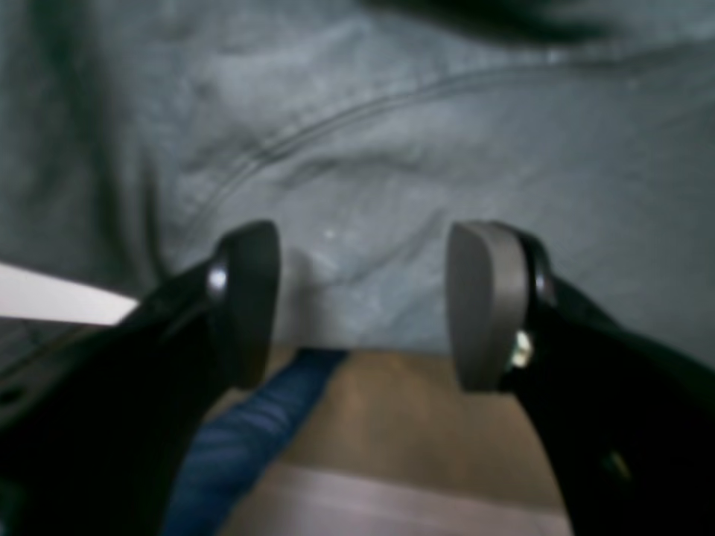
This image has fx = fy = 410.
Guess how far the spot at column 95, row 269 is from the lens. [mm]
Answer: It's roughly 178 mm from the lens.
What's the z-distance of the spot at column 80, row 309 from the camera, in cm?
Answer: Depth: 18.8 cm.
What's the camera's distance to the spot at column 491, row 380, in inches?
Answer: About 3.4 in from the camera.
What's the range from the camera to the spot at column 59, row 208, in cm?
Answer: Estimated at 17.0 cm.
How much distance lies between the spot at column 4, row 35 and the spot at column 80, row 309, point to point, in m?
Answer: Somewhere around 0.110 m.
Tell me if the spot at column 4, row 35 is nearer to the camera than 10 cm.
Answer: no
